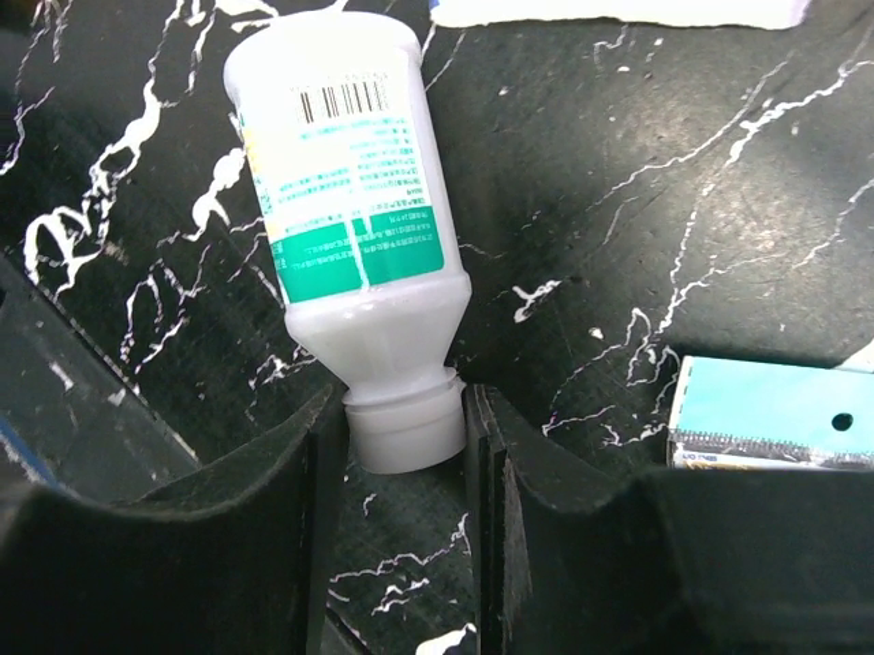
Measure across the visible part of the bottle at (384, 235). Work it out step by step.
True span ≈ 4.0 cm
Endpoints: (274, 259), (450, 221)
Span in the image = √((450 − 274)² + (259 − 221)²) = 180 px
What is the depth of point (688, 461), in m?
0.13
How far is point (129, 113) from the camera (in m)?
0.17
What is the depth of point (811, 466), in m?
0.13
